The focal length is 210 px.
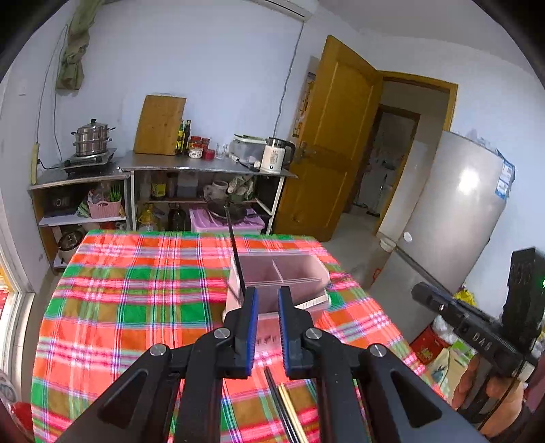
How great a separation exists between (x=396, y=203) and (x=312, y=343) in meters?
3.19

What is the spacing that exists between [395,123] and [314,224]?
2.49 metres

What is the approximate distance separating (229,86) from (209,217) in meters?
1.06

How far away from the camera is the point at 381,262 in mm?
2243

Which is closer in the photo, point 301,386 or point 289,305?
point 289,305

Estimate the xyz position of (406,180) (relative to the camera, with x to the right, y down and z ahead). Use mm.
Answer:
(1926, -816, 2435)

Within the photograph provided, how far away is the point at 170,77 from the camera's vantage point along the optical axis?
1051 mm

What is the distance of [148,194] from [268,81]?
1317 millimetres

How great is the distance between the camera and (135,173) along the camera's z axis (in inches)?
38.34

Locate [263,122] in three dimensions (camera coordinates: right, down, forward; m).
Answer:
(-0.055, -0.985, 1.595)

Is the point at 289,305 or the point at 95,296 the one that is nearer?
the point at 289,305

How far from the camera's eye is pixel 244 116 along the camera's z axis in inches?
58.79

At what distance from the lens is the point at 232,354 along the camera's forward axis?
0.234 ft

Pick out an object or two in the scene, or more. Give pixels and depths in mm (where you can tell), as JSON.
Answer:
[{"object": "yellow door", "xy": [334, 143], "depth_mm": 1619}, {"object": "kettle", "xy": [274, 157], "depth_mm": 1339}, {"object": "metal shelf", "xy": [204, 167], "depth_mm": 1176}, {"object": "pink divided box", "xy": [300, 269], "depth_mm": 367}, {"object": "grey fridge", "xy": [456, 211]}]

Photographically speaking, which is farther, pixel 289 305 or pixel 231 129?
pixel 231 129

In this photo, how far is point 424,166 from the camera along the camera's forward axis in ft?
6.99

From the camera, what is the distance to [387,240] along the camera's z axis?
2700 millimetres

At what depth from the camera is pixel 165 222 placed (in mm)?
1570
